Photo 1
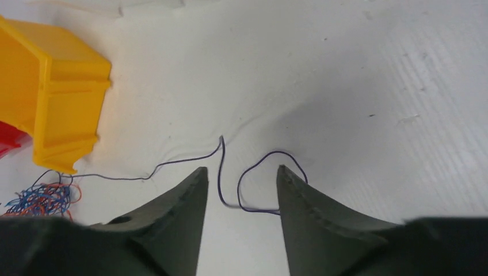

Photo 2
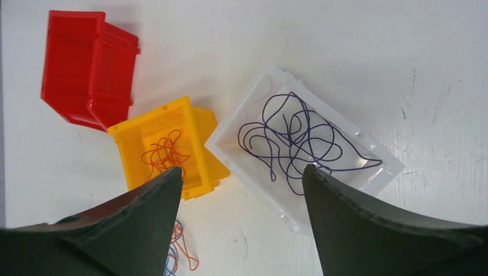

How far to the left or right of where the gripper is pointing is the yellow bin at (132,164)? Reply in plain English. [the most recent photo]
Approximately 0.177 m left.
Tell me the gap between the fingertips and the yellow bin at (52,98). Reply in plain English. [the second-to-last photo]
Close to 0.244 m.
